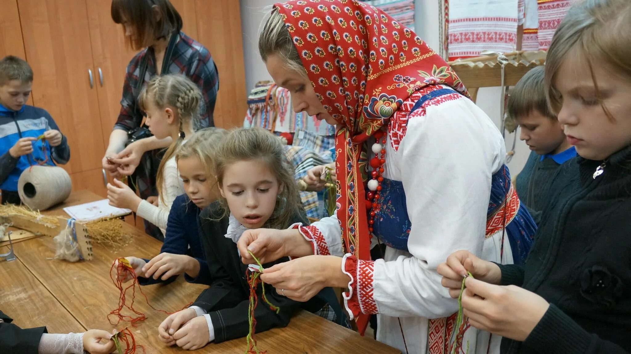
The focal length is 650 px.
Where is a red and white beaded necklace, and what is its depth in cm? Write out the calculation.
Pixel: (376, 177)
Edge pixels: (371, 237), (381, 130)
Span in pixels = sqrt((381 - 371)^2 + (237 - 130)^2) = 107 px
Real span ≈ 22.6 cm
Depth = focal length * real span / span in pixels = 650 * 22.6 / 107 = 137.3 cm
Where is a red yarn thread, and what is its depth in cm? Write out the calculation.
Pixel: (124, 295)
Edge pixels: (114, 262), (140, 321)
Span in pixels = sqrt((140 - 114)^2 + (321 - 262)^2) = 64 px
Real span ≈ 16.9 cm
Depth = focal length * real span / span in pixels = 650 * 16.9 / 64 = 171.6 cm
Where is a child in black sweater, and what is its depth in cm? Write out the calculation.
Pixel: (222, 230)
Edge pixels: (226, 339), (264, 130)
Span in pixels = sqrt((264 - 226)^2 + (339 - 130)^2) = 212 px
Real span ≈ 54.2 cm
Depth = focal length * real span / span in pixels = 650 * 54.2 / 212 = 166.2 cm
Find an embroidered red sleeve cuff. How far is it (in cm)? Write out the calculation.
Pixel: (359, 287)
Edge pixels: (354, 255), (362, 313)
Span in pixels = sqrt((362 - 354)^2 + (313 - 255)^2) = 59 px
Real span ≈ 11.5 cm
Depth = focal length * real span / span in pixels = 650 * 11.5 / 59 = 126.7 cm
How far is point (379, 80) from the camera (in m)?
1.332
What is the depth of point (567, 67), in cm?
105.9
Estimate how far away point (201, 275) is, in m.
1.768
